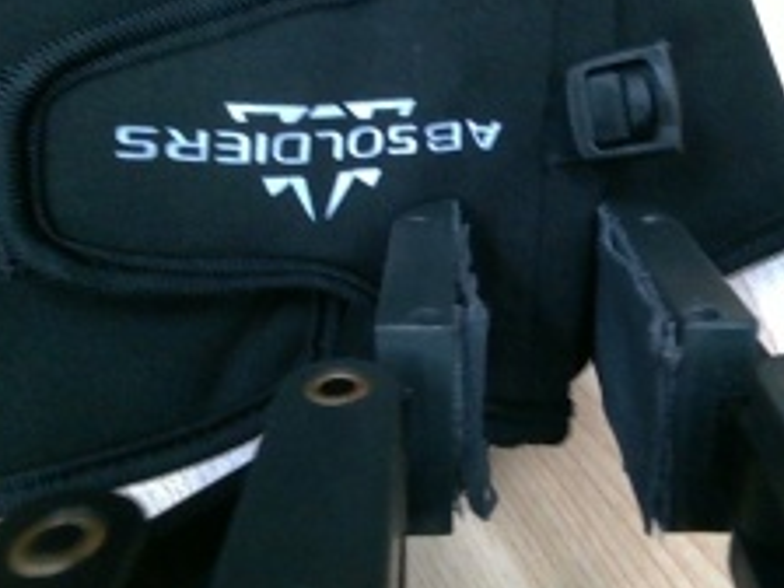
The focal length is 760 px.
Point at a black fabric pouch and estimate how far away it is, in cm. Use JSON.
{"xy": [267, 15], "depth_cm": 9.0}
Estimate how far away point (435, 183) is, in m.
0.093
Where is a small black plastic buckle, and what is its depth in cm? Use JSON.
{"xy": [621, 82], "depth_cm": 8.8}
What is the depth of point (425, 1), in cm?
9.1
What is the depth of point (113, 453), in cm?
9.3
